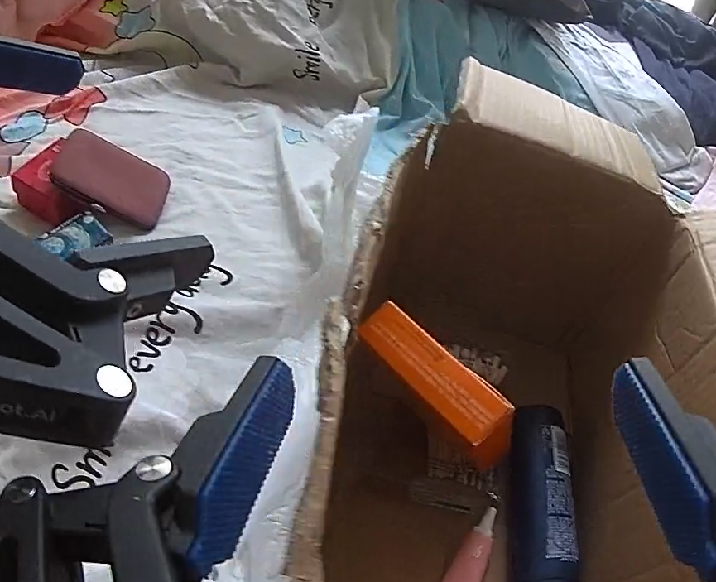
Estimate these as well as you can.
farther from camera (pixel x=55, y=264 vs the pink tube near x=463, y=573):
The pink tube near x=463, y=573
pixel x=564, y=493 depth:
0.261 meters
farther of pixel x=611, y=376 and the maroon case near x=111, y=177:
The maroon case near x=111, y=177
depth at the dark blue bottle near x=545, y=511:
0.252 meters
distance camera to the orange carton near x=435, y=383:
0.213 meters
pixel x=598, y=208 observed depth:
0.281 meters
depth diff pixel x=132, y=337 - pixel x=255, y=514:
0.070 meters
measured depth of the red box near x=37, y=189:
0.358 meters
